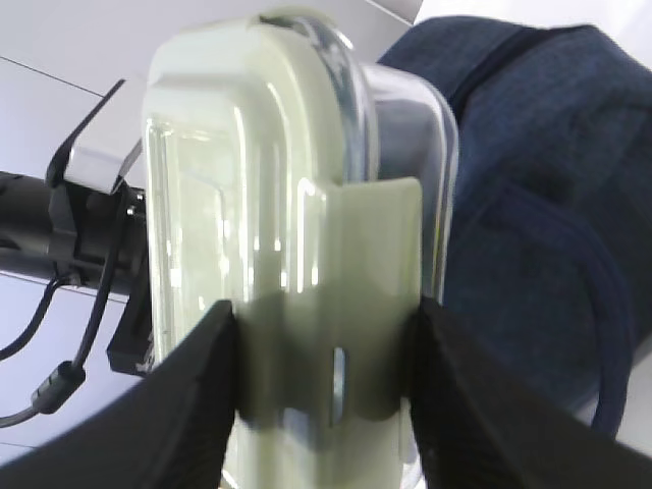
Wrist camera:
Let me know the depth of the lunch box near x=294, y=245.
A) 3.7 inches
B) 8.7 inches
C) 5.7 inches
D) 2.4 inches
A)
Need depth of the spot at pixel x=131, y=459 from the camera.
A) 2.4 inches
B) 4.4 inches
C) 7.9 inches
A)
distance from camera to the spot at pixel x=229, y=58?
A) 4.1 inches
B) 7.0 inches
A)
the depth at the spot at pixel x=65, y=195?
A) 10.6 inches
B) 22.3 inches
A)
Give me the depth of the spot at pixel x=343, y=141.
A) 1.2 inches
B) 0.7 inches
C) 2.1 inches
D) 3.7 inches
D)
Order the spot at pixel x=149, y=419 and the spot at pixel x=295, y=154 by distance to the camera: which is closest?
A) the spot at pixel x=295, y=154
B) the spot at pixel x=149, y=419
B)
